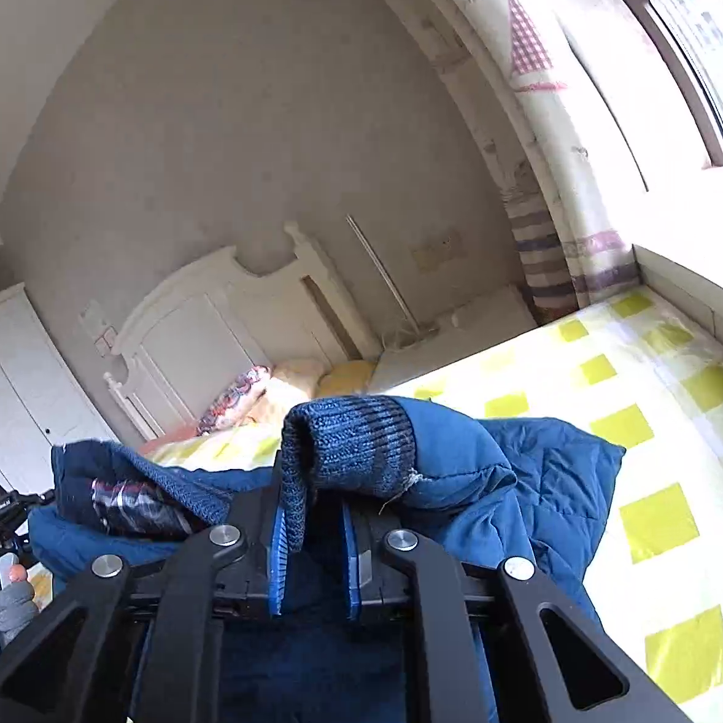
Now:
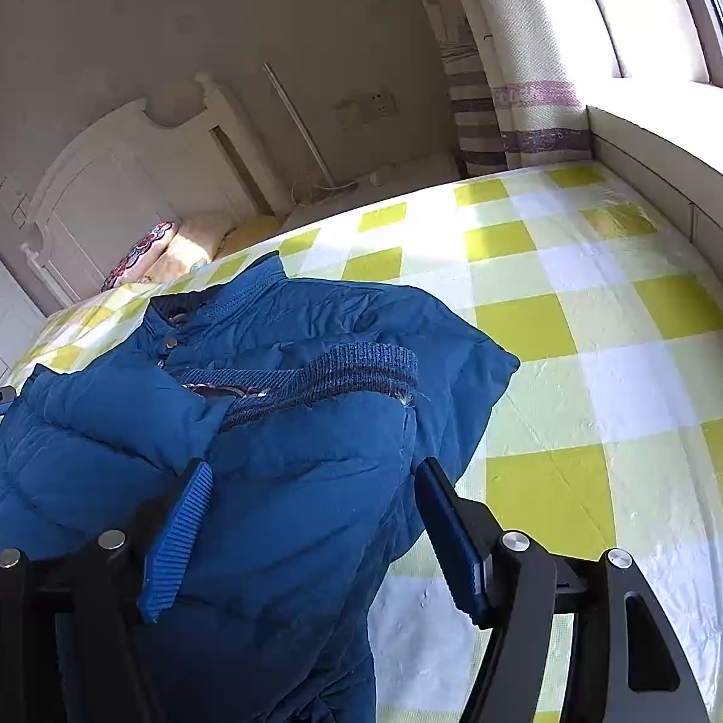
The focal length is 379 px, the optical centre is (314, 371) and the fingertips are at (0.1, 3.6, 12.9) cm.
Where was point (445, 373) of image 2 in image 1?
[591, 463]
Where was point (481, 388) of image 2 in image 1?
[610, 467]
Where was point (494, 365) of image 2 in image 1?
[614, 453]
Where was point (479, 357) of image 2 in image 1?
[605, 451]
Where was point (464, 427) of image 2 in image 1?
[605, 492]
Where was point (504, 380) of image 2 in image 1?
[619, 461]
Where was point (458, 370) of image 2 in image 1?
[596, 460]
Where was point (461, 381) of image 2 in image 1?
[599, 466]
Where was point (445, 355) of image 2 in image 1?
[587, 453]
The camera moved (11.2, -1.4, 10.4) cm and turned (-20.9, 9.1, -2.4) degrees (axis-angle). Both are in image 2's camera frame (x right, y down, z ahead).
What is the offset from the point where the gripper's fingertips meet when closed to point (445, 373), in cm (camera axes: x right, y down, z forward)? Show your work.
Same point in image 1: (591, 463)
Lens distortion: too large to triangulate
Depth by eye: about 16.4 cm
Right of the camera: about 5.9 cm
Down from the camera: about 0.1 cm
From the fingertips = (right, down, depth) - fingertips = (5.9, 0.1, 16.4) - (0.1, 3.6, 12.9) = (5.8, -3.5, 3.5) cm
If I closed now, would that point be between the fingertips? no
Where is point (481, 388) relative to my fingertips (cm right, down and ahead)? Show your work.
Same point in image 1: (610, 467)
Lens distortion: too large to triangulate
Depth by eye: about 16.3 cm
Right of the camera: about 7.7 cm
Down from the camera: about 0.8 cm
From the fingertips = (right, down, depth) - fingertips = (7.7, 0.8, 16.3) - (0.1, 3.6, 12.9) = (7.6, -2.8, 3.4) cm
If I closed now, would that point be between the fingertips? no
